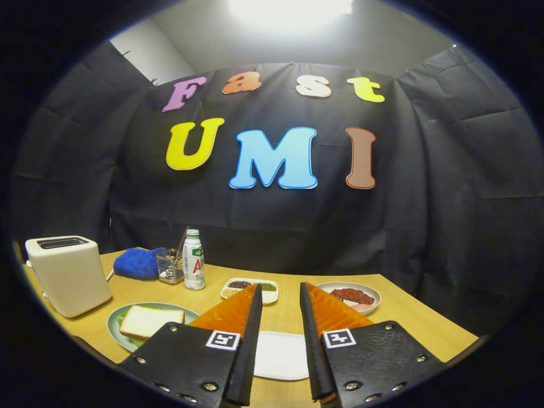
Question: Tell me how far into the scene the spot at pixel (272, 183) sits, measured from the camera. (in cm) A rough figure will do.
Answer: Estimated at 72 cm.

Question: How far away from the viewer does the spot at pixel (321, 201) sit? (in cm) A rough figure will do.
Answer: Roughly 69 cm from the viewpoint.

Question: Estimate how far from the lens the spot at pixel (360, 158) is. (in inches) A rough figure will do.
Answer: I'd say 27 in.

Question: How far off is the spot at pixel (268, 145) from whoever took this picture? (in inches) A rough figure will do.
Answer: 29 in.

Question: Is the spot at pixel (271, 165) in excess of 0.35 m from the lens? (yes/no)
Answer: Yes.

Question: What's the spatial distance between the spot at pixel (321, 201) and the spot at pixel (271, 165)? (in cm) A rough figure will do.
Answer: 25 cm or so.

